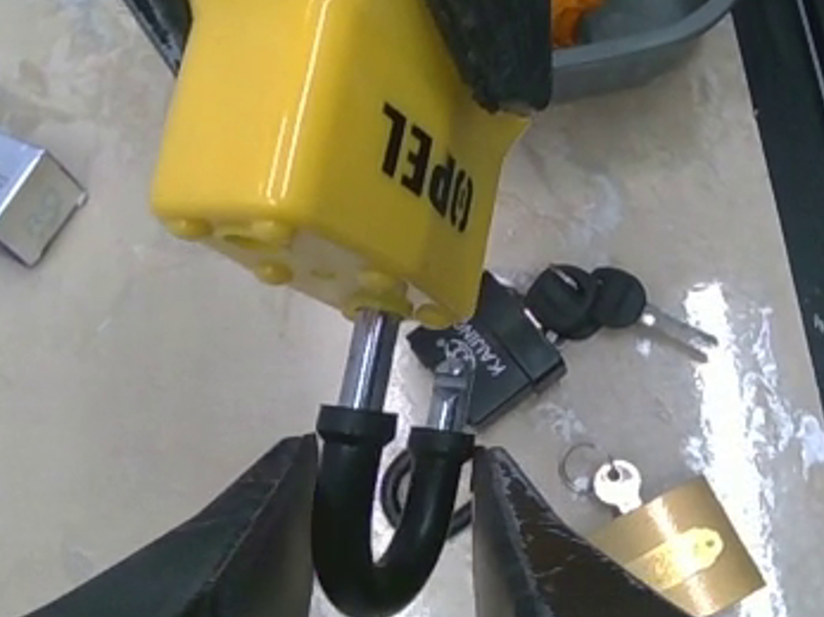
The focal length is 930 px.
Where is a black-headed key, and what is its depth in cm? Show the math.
Pixel: (623, 304)
Edge pixels: (596, 283), (696, 360)
Size in the image = √((696 - 596)² + (360 - 283)²) = 126 px
True size ≈ 5.6 cm
Distance = focal length × true size / size in the image = 930 × 5.6 / 126 = 41.3 cm
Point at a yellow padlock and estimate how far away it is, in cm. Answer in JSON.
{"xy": [331, 157], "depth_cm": 9.7}
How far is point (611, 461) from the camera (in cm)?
39.2
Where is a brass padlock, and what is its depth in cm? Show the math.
Pixel: (675, 542)
Edge pixels: (599, 473), (753, 592)
Size in the image = √((753 - 599)² + (592 - 473)²) = 195 px
True size ≈ 7.6 cm
Distance = focal length × true size / size in the image = 930 × 7.6 / 195 = 36.2 cm
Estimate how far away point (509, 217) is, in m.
0.441
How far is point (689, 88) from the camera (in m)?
0.456
